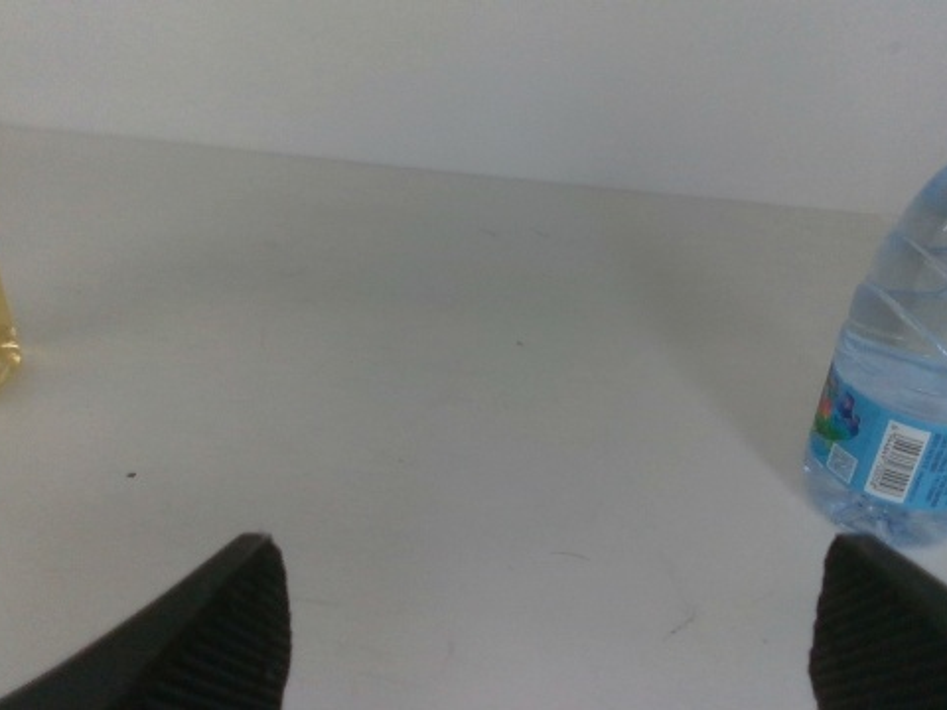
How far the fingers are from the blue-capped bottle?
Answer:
about 229 mm
